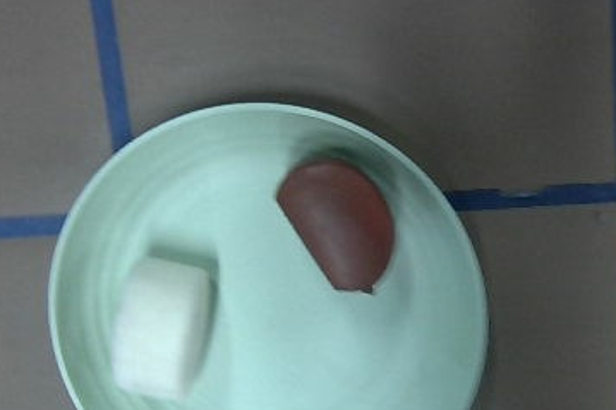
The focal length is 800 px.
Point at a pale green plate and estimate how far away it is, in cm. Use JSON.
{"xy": [330, 393], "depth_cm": 39.7}
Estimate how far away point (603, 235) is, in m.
0.39
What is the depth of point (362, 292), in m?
0.39
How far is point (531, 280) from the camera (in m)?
0.39
